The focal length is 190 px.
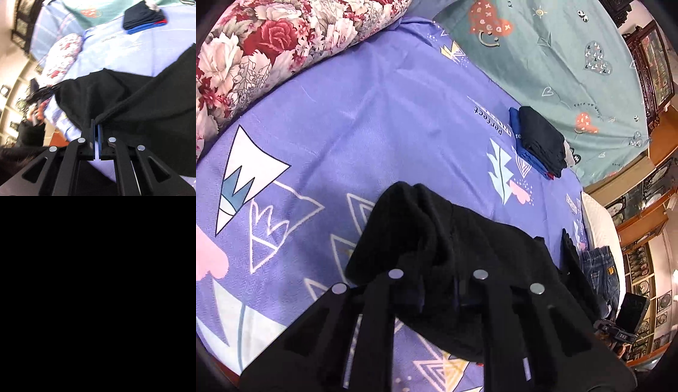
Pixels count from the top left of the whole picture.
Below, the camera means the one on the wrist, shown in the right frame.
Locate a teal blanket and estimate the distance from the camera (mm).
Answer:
[557, 54], 411 mm

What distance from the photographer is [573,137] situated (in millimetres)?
667

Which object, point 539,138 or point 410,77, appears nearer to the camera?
point 410,77

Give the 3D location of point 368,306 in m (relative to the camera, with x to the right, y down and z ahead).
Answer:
(-0.026, 0.044, 0.057)

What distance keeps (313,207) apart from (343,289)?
0.118 m

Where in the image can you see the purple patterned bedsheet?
(346, 136)

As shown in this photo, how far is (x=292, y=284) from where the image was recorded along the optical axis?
10.3cm

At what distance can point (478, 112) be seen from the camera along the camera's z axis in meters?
0.407

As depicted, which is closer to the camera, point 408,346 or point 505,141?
point 408,346

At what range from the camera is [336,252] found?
0.474 feet

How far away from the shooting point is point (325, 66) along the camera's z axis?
8.60 inches

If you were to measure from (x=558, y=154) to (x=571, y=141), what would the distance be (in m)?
0.344

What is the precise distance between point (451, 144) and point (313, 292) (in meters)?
0.303

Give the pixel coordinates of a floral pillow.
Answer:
[271,45]

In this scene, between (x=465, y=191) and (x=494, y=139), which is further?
(x=494, y=139)

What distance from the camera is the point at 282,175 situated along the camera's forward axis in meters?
0.138

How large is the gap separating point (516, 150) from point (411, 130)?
1.116ft

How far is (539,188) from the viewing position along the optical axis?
502 millimetres

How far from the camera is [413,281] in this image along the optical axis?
0.075 metres

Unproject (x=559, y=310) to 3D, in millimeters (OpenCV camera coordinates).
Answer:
(48, 47, 50)
